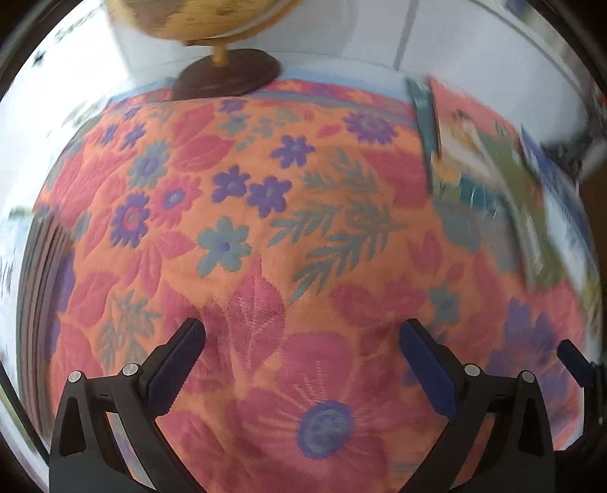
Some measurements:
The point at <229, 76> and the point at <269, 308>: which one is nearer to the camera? point at <269, 308>
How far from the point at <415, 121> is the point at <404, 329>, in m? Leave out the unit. 0.196
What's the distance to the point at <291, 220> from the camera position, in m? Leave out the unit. 0.132
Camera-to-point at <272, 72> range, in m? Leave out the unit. 0.202
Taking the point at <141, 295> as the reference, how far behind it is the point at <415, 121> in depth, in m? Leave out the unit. 0.069
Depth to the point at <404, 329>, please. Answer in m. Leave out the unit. 0.101
